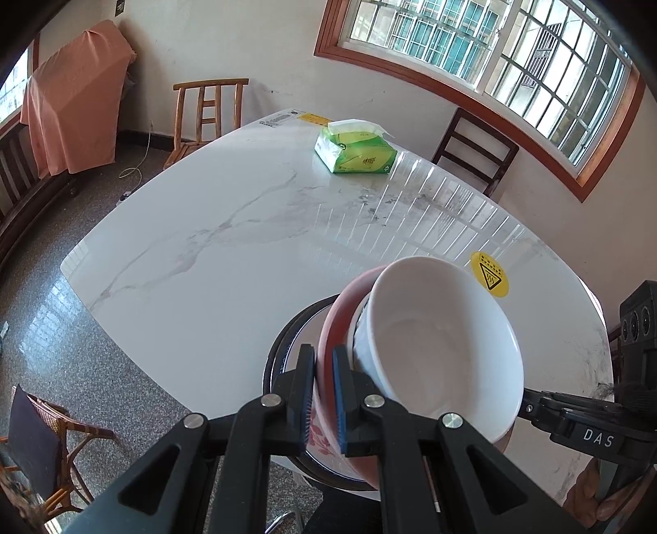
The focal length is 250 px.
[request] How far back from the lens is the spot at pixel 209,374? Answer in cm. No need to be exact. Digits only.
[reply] 21
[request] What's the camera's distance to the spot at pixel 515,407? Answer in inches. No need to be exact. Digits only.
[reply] 4
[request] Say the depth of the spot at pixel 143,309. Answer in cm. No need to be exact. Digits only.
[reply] 23
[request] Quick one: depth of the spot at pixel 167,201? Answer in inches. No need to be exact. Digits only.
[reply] 13
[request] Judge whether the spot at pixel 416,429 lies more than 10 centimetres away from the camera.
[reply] No
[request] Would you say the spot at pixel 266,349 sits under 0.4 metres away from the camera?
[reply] Yes
